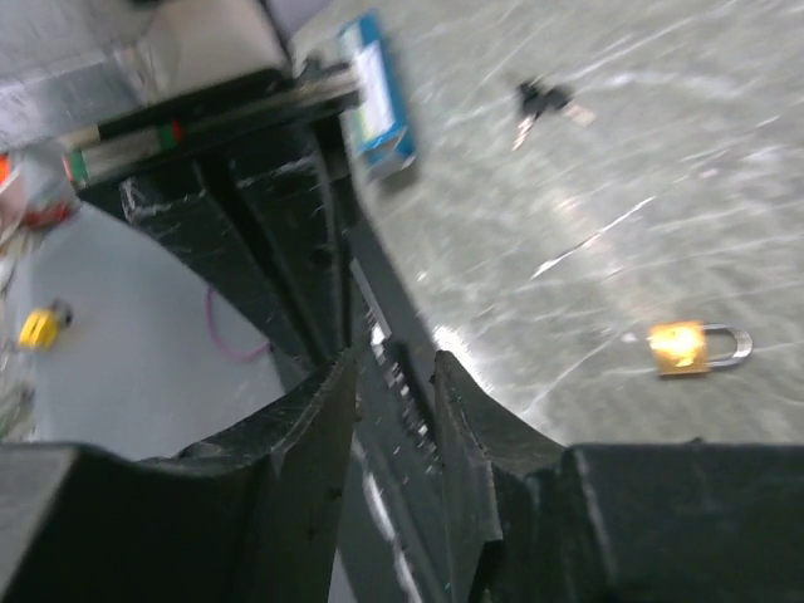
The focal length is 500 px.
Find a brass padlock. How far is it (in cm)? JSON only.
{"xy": [680, 351], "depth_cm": 33.7}
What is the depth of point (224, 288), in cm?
15.4
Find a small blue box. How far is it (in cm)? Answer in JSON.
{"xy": [381, 132], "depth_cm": 49.0}
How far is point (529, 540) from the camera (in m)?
0.045
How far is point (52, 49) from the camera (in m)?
0.077
